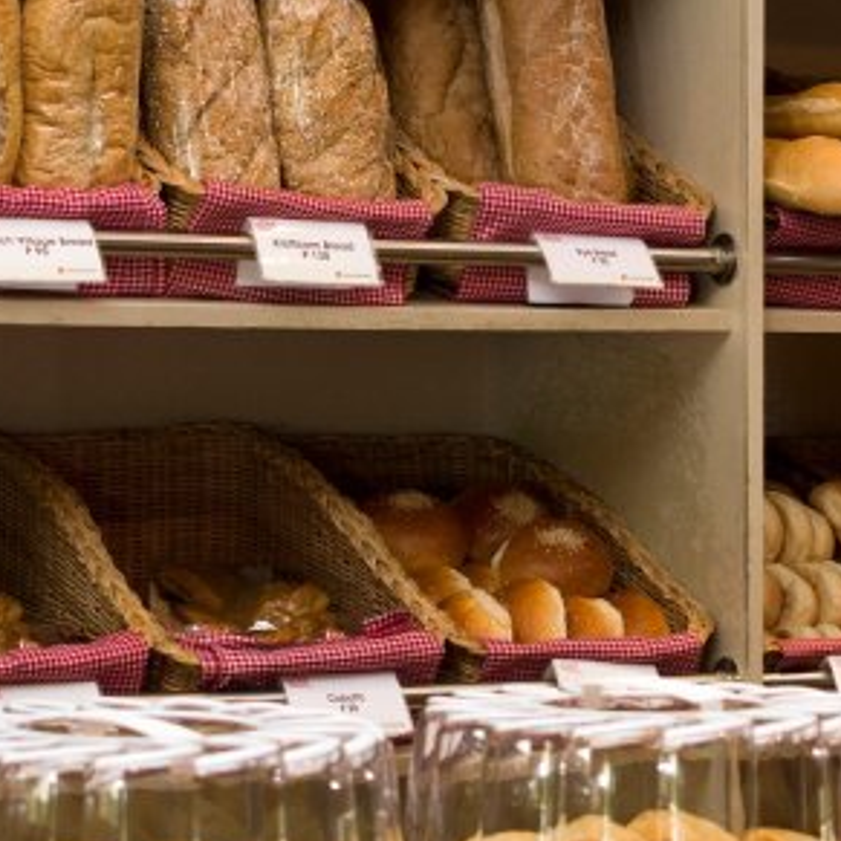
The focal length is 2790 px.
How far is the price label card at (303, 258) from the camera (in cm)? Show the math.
Edges: (243, 261), (381, 266)
Actual size ≈ 13.7 cm
Size in pixels = sqrt((381 - 243)^2 + (266 - 261)^2) = 138 px
Distance = focal length * actual size / size in pixels = 2790 * 13.7 / 138 = 277.0 cm
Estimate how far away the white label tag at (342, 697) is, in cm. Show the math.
Edges: (285, 699), (404, 693)
Actual size ≈ 11.7 cm
Size in pixels = sqrt((404 - 285)^2 + (699 - 693)^2) = 119 px
Distance = focal length * actual size / size in pixels = 2790 * 11.7 / 119 = 274.3 cm
